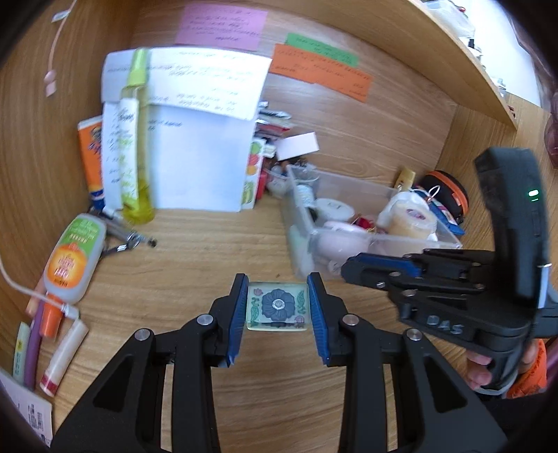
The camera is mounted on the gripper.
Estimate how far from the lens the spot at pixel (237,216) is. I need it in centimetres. 30.5
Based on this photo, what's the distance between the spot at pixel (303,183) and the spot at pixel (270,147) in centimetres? 8.0
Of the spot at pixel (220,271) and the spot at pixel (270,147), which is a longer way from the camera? spot at pixel (270,147)
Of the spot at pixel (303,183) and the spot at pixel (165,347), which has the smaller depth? spot at pixel (165,347)
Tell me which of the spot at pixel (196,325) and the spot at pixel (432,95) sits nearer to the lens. spot at pixel (196,325)
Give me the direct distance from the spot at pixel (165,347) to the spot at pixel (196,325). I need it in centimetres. 1.6
